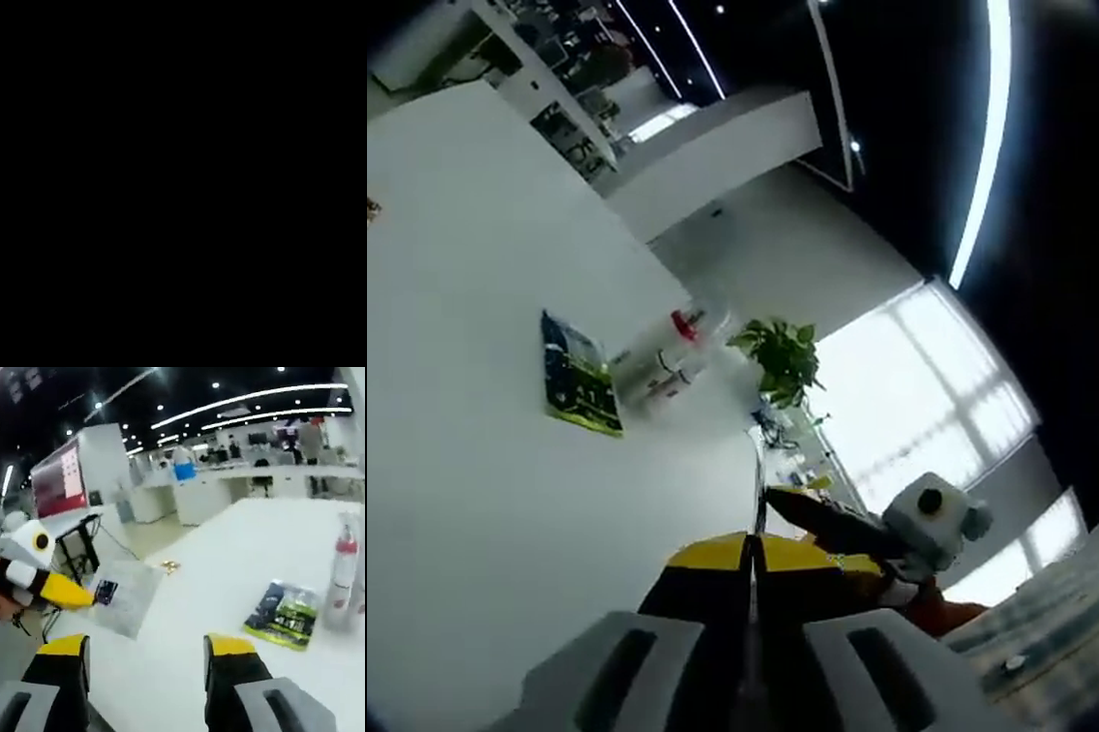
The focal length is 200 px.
The green-black sachet at column 281, row 615 appears at a camera distance of 31 cm.
Of point column 268, row 575 and point column 185, row 520, the shallower in depth is point column 268, row 575.
In camera coordinates, point column 115, row 550 has a depth of 220 cm.
